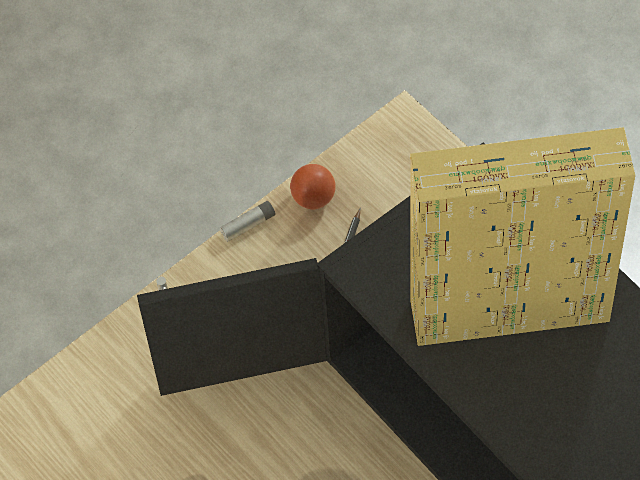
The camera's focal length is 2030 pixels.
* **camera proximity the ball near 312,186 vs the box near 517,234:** the box
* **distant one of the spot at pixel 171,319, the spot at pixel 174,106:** the spot at pixel 174,106
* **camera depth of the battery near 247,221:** 2.5 meters
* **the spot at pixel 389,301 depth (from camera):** 2.2 meters
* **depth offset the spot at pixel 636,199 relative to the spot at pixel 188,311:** 1.0 meters
